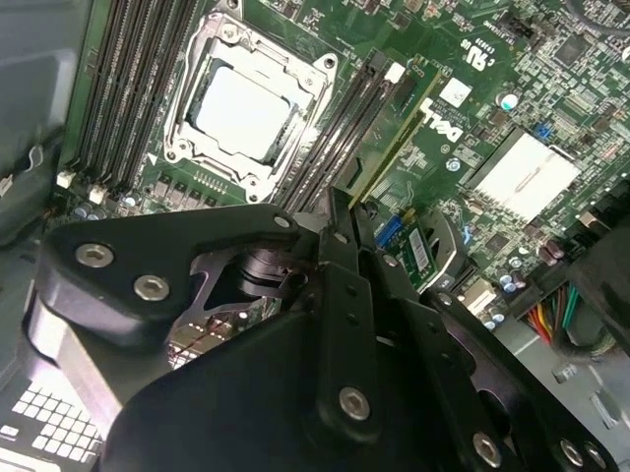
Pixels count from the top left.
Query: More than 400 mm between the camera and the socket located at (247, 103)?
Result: No
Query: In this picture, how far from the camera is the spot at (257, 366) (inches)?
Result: 2.7 in, roughly.
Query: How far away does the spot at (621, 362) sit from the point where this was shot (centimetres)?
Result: 21.0 cm from the camera.
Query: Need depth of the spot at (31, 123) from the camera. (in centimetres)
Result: The depth is 20.9 cm.
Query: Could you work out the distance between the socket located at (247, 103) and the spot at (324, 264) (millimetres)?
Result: Looks like 138 mm.
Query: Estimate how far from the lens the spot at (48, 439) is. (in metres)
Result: It's roughly 0.194 m from the lens.
